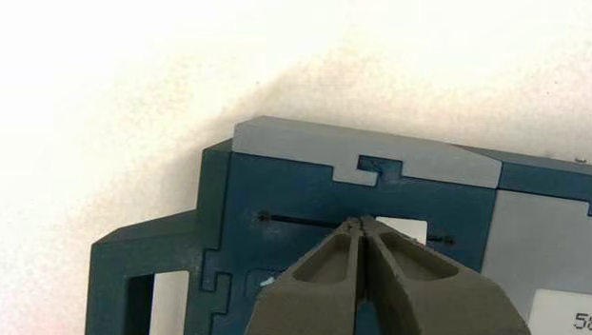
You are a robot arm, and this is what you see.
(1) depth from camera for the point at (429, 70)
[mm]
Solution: I'd say 225 mm.
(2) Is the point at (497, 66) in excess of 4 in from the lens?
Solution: yes
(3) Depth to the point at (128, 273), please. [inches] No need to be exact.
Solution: 6 in, roughly.
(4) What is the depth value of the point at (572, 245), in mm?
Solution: The point at (572, 245) sits about 150 mm away.
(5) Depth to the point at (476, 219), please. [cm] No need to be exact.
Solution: 15 cm from the camera.
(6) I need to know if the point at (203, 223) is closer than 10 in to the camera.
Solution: yes
